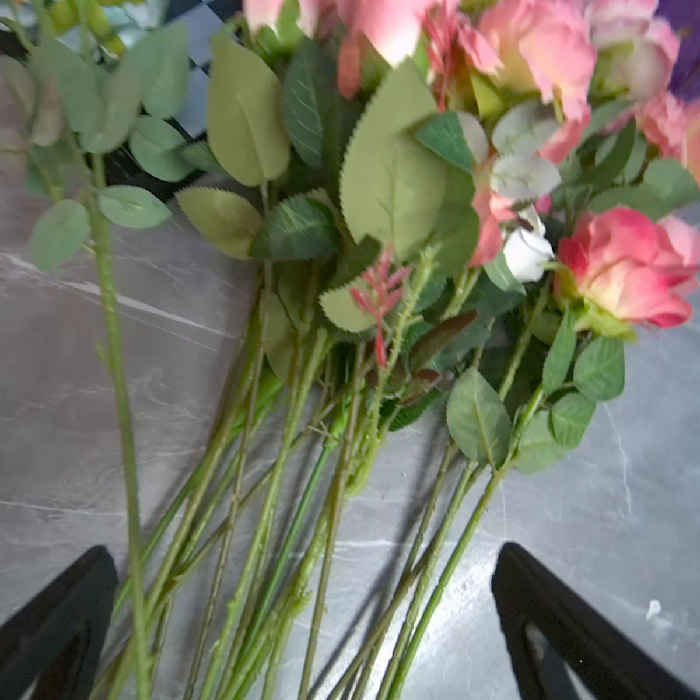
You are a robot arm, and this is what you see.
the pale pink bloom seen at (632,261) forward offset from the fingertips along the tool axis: 15.5cm
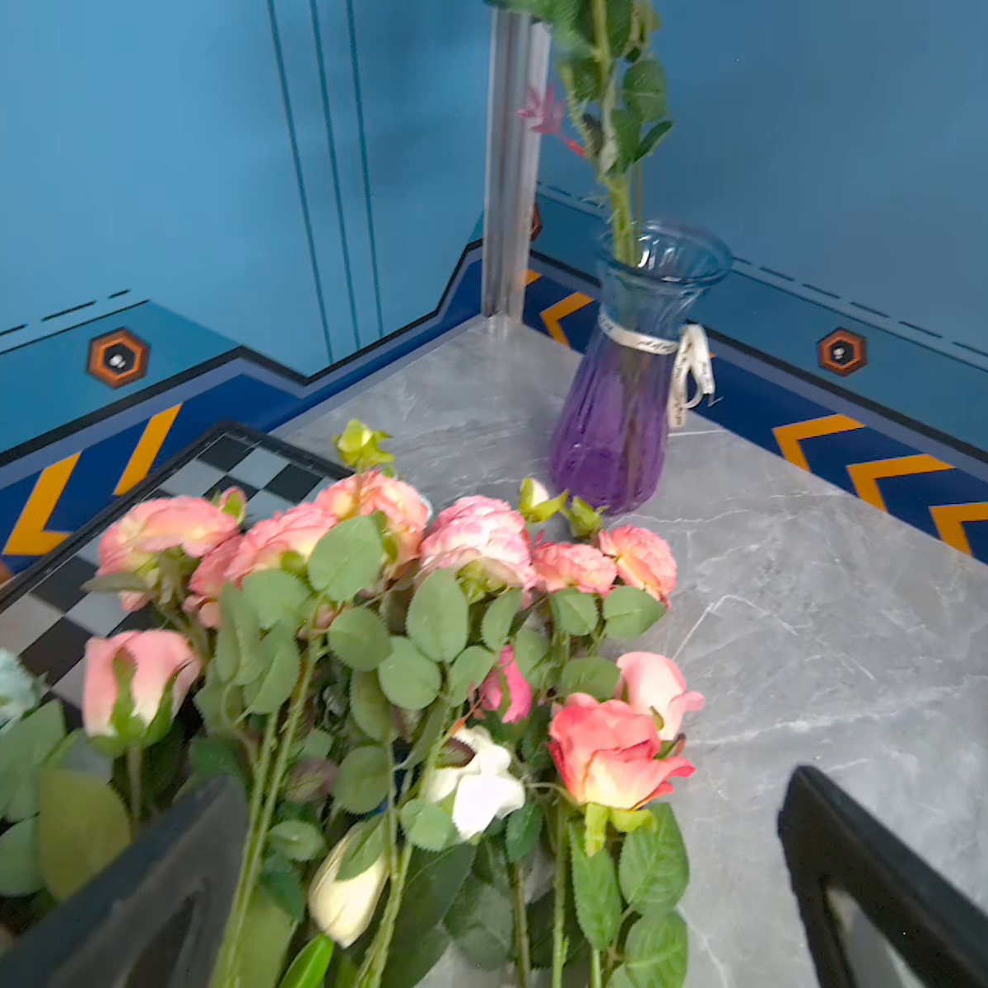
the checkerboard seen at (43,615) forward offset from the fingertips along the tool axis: 22.4cm
